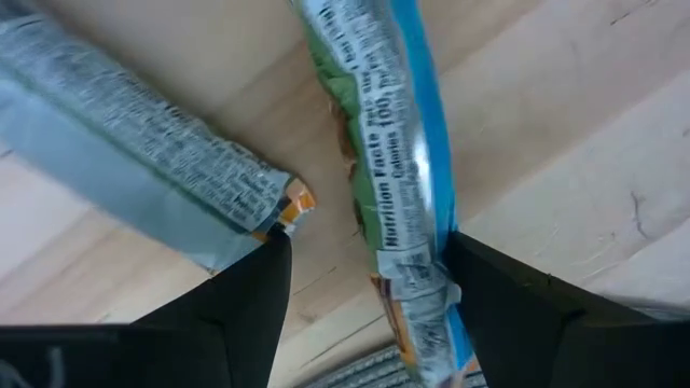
Question: What's the offset between my fingertips and the green-and-blue granola bar at 392,162, per axis of my own frame, in m? No need to be exact.
Answer: right 0.00 m, up 0.03 m, back 0.02 m

